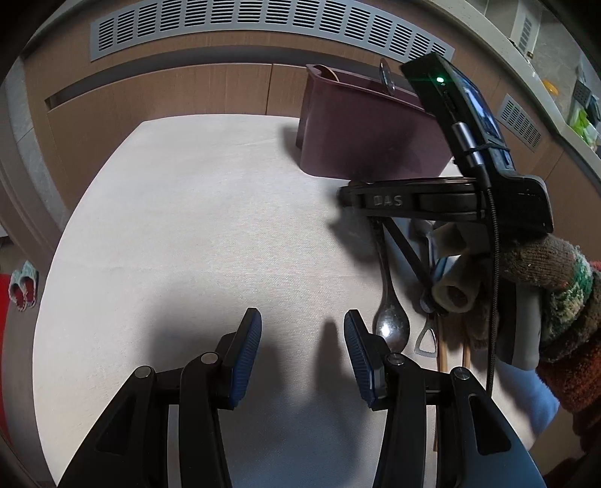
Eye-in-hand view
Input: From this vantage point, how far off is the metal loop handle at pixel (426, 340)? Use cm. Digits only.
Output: 14.9
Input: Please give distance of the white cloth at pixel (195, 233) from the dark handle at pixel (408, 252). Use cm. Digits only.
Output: 17.4
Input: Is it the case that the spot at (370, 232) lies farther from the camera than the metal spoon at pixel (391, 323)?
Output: yes
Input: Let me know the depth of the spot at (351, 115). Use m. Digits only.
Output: 0.176
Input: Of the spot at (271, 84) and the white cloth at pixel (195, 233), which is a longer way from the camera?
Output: spot at (271, 84)
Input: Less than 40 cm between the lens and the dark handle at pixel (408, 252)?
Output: yes
